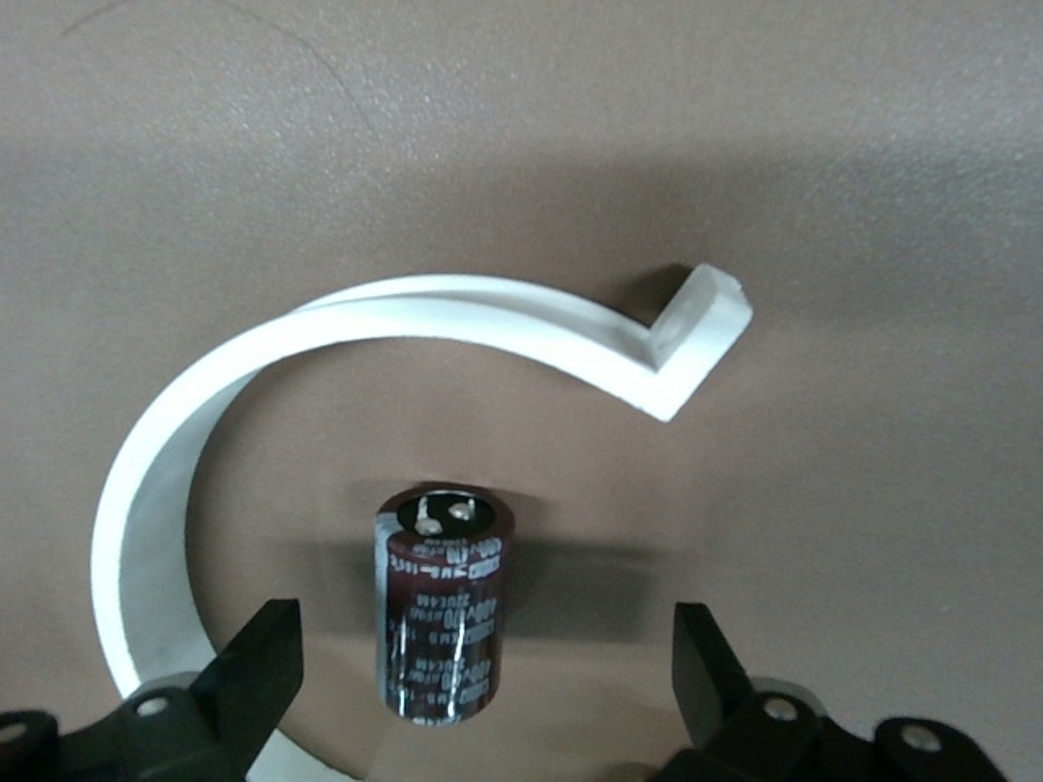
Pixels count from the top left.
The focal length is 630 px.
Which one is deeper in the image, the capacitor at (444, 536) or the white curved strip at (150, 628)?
The white curved strip
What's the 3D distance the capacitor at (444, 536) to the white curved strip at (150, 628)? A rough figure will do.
About 82 mm
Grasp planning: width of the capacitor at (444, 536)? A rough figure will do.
About 27 mm
